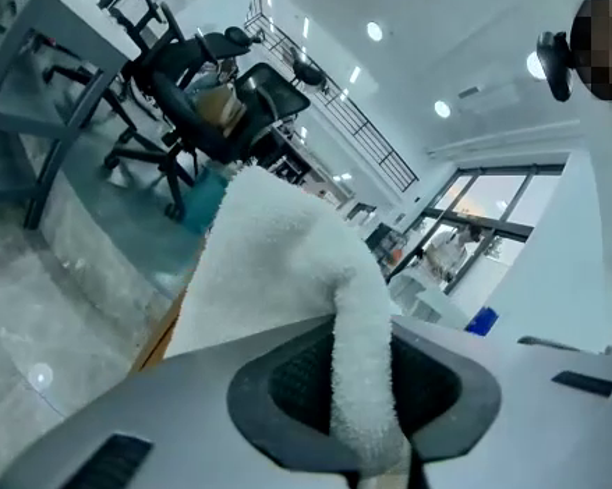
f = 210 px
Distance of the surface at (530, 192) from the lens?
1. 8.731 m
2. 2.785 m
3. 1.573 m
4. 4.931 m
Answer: 2
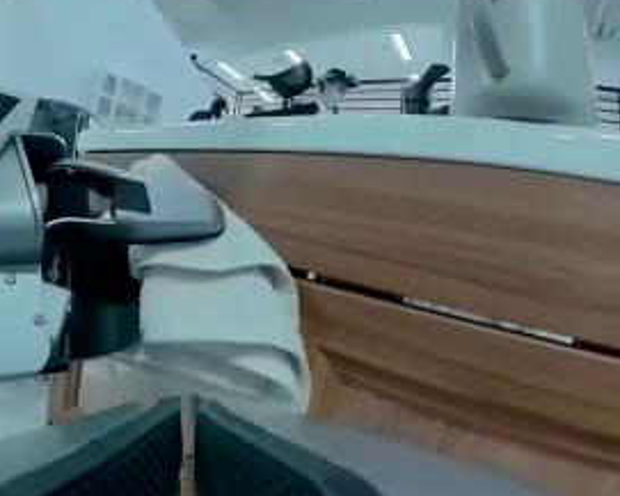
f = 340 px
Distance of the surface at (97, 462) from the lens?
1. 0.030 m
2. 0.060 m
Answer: 2
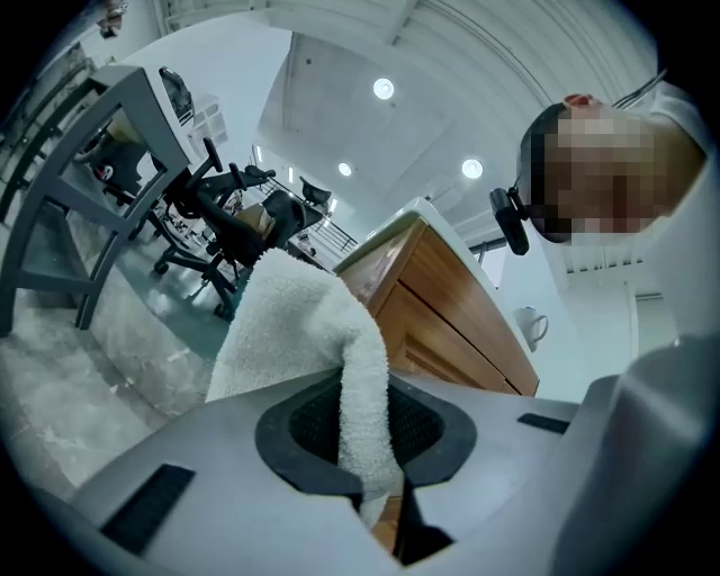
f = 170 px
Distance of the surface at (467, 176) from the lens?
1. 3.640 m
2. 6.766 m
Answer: 1
